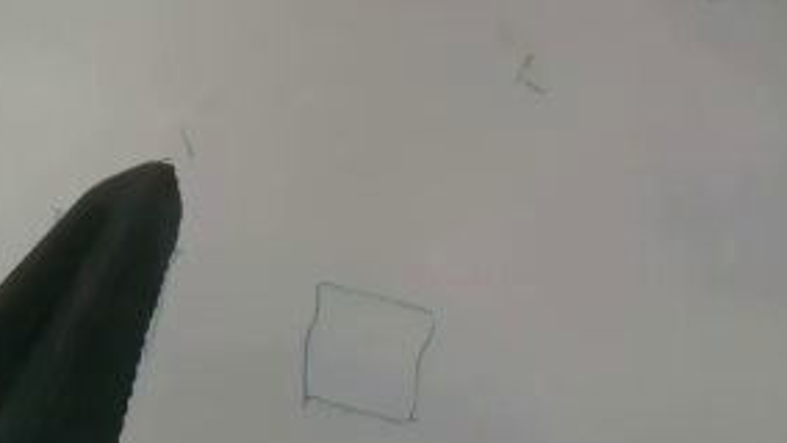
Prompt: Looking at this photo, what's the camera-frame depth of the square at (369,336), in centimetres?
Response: 37.2

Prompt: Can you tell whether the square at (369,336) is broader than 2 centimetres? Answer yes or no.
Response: yes

